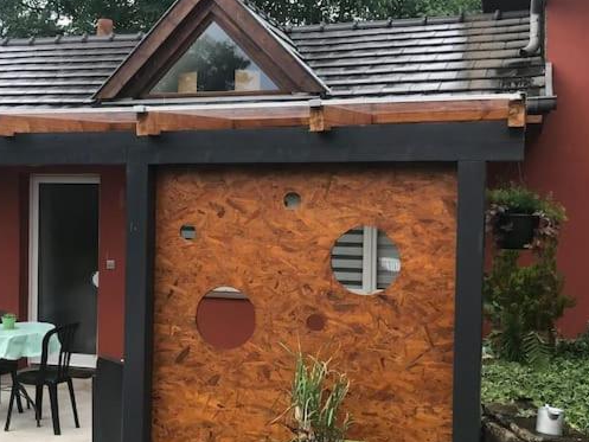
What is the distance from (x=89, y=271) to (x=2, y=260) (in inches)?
40.5

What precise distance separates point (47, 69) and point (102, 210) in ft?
6.11

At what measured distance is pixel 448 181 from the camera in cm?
478

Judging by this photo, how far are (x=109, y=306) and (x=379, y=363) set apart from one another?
5103 mm

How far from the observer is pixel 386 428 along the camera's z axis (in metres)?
4.86

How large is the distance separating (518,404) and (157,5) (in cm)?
1290

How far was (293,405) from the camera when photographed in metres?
4.70

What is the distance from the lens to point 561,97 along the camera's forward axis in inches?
320

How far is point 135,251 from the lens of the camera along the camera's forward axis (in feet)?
16.7

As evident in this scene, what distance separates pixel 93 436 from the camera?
5.87 meters

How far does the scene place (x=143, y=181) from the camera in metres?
5.11

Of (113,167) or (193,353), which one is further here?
(113,167)

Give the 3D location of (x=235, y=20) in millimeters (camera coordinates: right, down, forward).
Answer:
(-599, -2000, 8201)

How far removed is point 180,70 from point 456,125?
14.7ft

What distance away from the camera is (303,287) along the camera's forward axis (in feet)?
16.4

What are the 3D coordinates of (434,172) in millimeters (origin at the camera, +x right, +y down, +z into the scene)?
(791, -276, 4797)

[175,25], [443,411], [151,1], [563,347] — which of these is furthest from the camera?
[151,1]

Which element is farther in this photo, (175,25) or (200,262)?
(175,25)

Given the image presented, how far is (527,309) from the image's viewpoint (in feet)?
20.4

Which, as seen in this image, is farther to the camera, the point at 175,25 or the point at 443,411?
the point at 175,25

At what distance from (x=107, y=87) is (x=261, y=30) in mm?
1702

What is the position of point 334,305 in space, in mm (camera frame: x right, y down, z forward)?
(237, 506, 4945)

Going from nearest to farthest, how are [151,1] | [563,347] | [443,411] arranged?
[443,411] → [563,347] → [151,1]
